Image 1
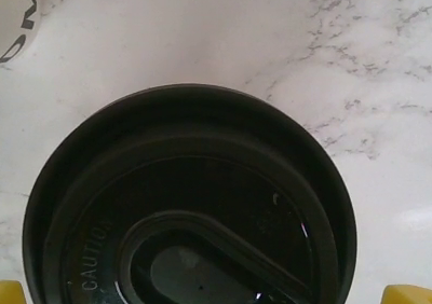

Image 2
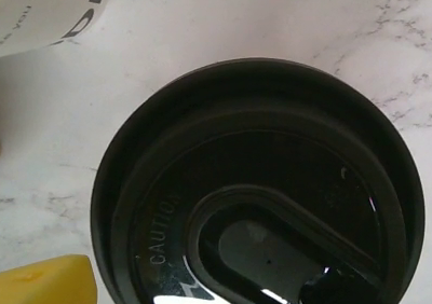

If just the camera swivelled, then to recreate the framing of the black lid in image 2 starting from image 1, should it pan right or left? left
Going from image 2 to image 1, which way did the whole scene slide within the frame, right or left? left
